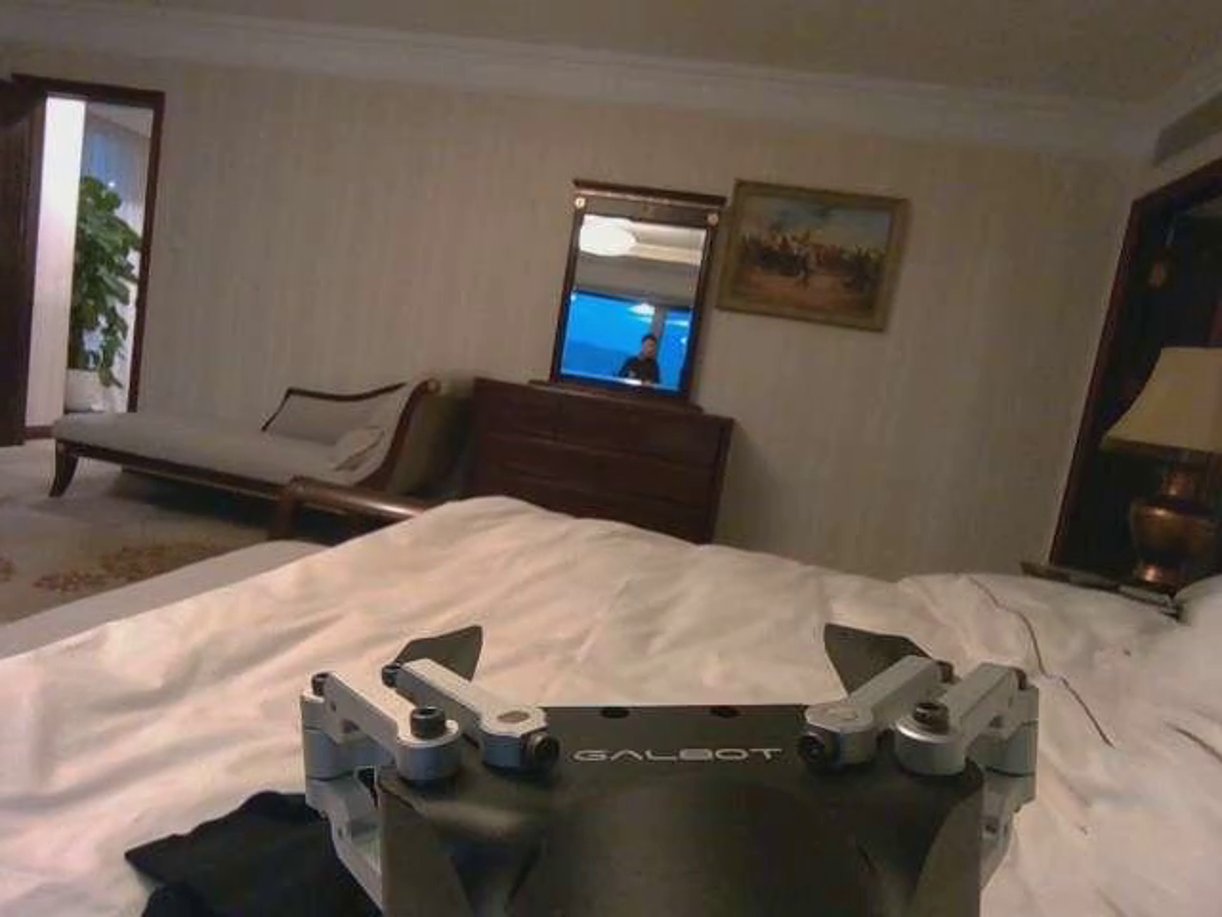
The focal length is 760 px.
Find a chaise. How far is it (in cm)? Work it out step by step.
Position in the image: (392, 440)
Edges: (55, 441), (460, 436)
Span in pixels = sqrt((460 - 55)^2 + (441 - 436)^2) = 405 px
Physical span ≈ 183.6 cm
Depth = focal length * physical span / span in pixels = 760 * 183.6 / 405 = 344.5 cm
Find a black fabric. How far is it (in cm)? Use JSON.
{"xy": [264, 860], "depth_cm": 45.8}
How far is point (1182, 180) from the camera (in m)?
2.94
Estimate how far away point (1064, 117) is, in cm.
335.5
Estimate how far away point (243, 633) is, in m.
0.82
